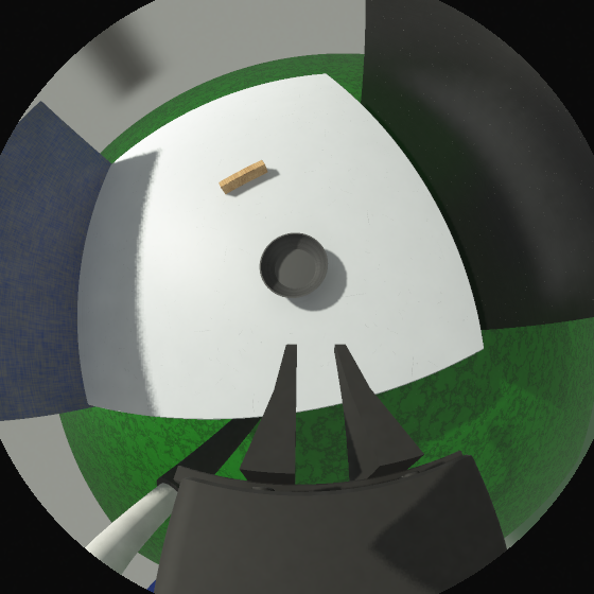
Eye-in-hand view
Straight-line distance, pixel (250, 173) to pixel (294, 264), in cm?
20.6
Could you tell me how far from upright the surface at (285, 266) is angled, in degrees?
90
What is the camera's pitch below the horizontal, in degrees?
78
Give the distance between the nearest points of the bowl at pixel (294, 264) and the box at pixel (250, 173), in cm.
16.2
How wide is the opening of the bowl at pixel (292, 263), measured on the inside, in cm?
9.4
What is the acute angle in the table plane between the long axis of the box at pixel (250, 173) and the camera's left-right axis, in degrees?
27
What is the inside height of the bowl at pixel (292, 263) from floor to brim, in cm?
2.1
